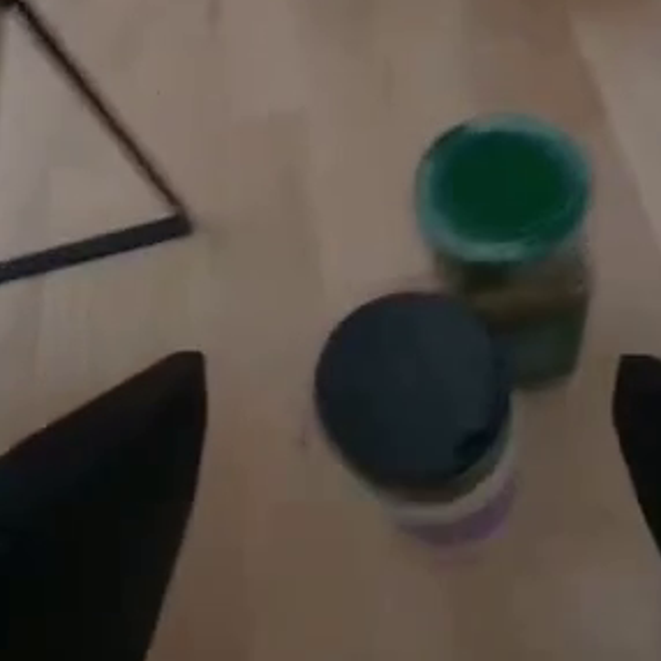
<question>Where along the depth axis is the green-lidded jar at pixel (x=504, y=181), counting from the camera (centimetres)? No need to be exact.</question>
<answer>19 cm</answer>
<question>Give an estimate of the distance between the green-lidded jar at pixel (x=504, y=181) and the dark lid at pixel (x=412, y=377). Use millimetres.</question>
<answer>57 mm</answer>
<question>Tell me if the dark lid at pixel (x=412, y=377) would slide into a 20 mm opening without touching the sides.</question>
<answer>nope</answer>
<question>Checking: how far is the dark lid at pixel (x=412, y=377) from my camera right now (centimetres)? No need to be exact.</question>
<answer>17 cm</answer>
